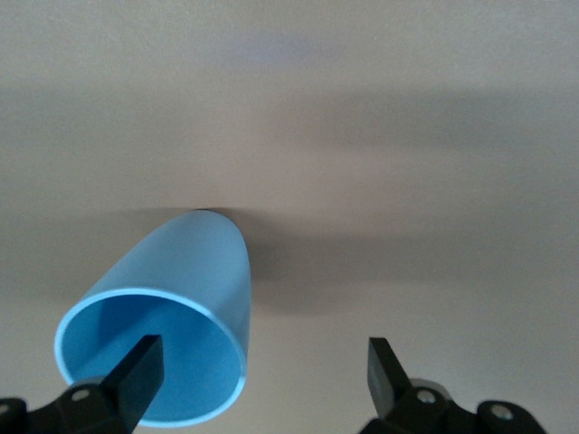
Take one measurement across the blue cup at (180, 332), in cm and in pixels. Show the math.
Actual size ≈ 7.8 cm
Edge pixels: (114, 266), (240, 392)
Size in pixels = √((240 − 114)² + (392 − 266)²) = 178 px
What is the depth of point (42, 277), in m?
0.251
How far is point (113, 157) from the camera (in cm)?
21.5
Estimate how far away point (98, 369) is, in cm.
15.9
